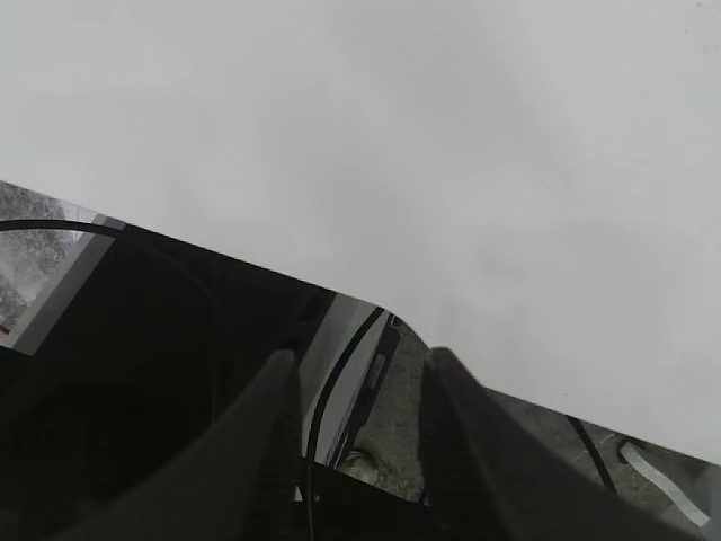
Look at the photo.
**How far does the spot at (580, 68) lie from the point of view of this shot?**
231 mm

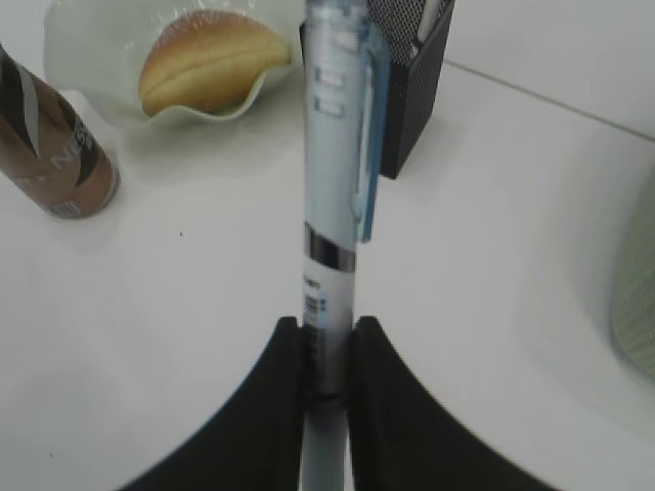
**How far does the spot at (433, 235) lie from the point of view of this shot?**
350 mm

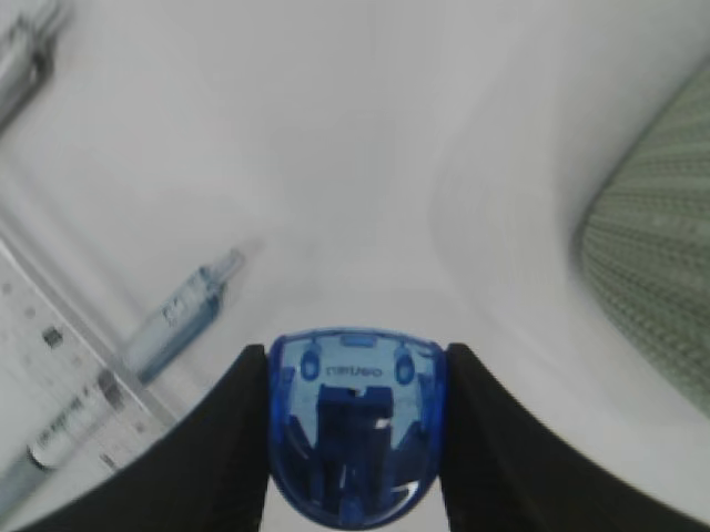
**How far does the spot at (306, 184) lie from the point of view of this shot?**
187 mm

